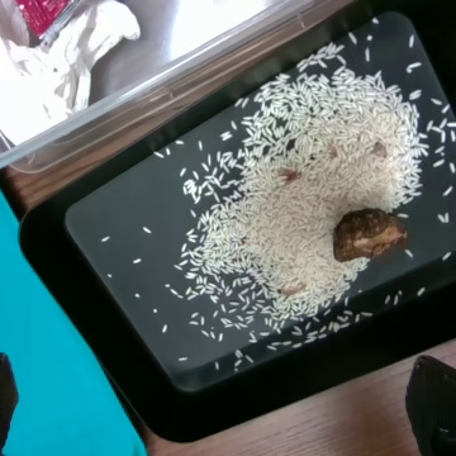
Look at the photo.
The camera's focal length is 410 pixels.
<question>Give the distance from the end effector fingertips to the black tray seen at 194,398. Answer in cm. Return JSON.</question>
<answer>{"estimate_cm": 23.4}</answer>
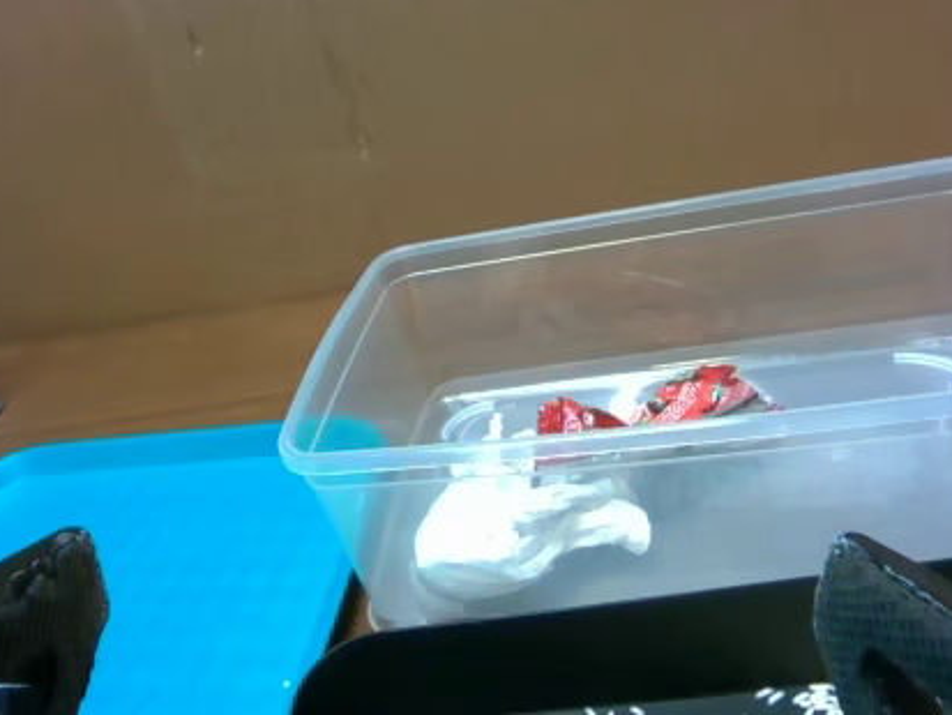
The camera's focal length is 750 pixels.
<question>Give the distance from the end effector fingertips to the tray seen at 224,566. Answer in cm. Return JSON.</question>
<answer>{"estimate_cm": 32.4}</answer>
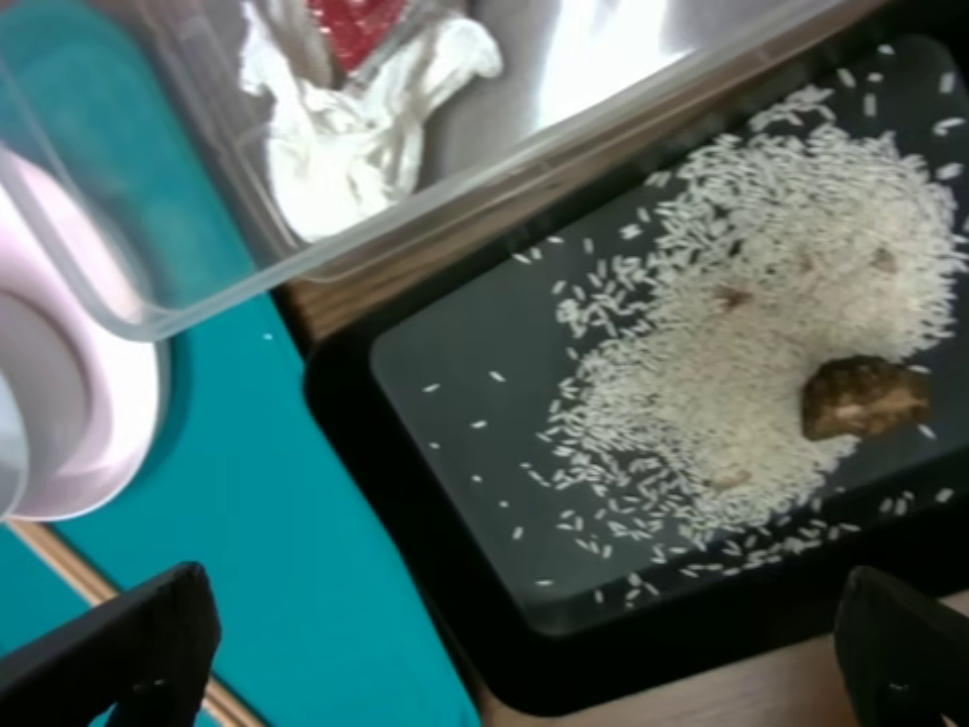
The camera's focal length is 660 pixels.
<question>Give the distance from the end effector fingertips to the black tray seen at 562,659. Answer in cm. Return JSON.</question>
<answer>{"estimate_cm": 23.7}</answer>
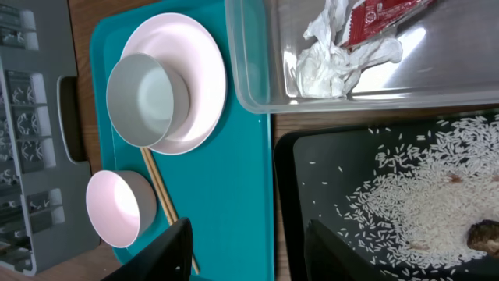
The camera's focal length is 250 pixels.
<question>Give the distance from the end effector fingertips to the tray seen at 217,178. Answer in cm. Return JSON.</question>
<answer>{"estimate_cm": 25.9}</answer>
